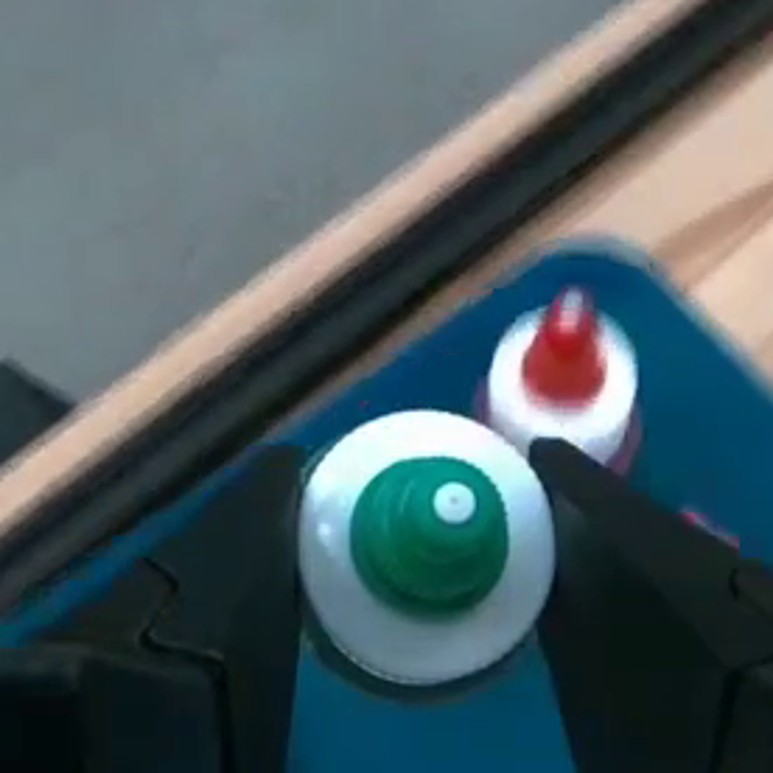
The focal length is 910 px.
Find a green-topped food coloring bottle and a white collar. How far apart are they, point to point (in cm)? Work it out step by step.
Green-topped food coloring bottle: pixel (427, 544), depth ≈ 8.2 cm
White collar: pixel (343, 572), depth ≈ 8.8 cm
Difference in the image plane ≈ 0.9 cm
Depth difference = 8.8 - 8.2 = 0.6 cm
Total distance = √(difference in the image plane² + depth difference²) = √(0.9² + 0.6²) = 1.1 cm
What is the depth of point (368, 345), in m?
0.28
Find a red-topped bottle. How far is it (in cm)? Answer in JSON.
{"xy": [561, 368], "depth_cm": 15.8}
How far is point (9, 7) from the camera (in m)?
1.62
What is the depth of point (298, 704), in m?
0.24
